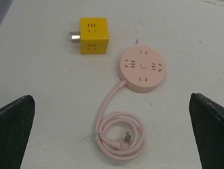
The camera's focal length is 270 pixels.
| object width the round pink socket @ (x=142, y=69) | 4.0 in |
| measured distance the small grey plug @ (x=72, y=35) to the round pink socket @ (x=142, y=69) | 6.6 in |
